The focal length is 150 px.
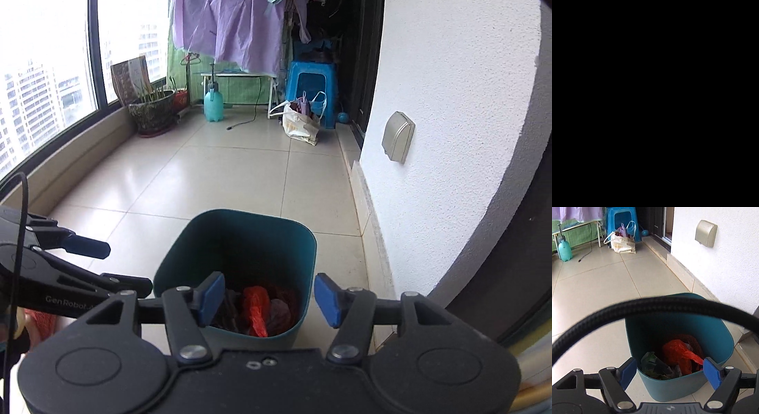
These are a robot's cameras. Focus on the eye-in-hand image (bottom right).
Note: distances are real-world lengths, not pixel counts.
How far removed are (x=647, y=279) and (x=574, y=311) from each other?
19.18 inches

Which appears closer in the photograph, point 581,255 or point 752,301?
point 752,301

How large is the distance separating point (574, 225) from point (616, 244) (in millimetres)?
546

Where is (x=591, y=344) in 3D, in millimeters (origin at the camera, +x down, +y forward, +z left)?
(141, 605, 282)

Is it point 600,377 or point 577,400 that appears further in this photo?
point 600,377

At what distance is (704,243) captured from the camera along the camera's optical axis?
57.6 centimetres

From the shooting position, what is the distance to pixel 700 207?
55.7 centimetres

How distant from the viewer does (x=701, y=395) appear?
413mm

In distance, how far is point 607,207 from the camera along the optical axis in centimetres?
124.8

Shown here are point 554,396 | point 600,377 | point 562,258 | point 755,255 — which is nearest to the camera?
point 554,396

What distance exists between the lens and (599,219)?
116.2 cm

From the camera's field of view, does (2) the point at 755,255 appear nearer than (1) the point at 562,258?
Yes

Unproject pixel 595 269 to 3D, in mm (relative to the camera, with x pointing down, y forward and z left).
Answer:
(-327, 1088, 472)

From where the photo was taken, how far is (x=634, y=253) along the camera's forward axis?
1.264 meters

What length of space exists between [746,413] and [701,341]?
366 millimetres

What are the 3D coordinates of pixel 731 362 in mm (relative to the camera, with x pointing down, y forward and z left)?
(199, 505, -292)

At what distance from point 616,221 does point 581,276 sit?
2.246 ft

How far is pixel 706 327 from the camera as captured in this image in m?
0.364

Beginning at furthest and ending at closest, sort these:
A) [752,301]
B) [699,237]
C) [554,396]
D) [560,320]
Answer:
1. [560,320]
2. [699,237]
3. [752,301]
4. [554,396]

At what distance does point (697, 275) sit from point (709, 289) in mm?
111

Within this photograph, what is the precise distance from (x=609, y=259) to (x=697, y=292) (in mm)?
808

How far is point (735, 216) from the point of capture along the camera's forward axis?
1.315 ft

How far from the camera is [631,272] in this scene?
101.6 cm
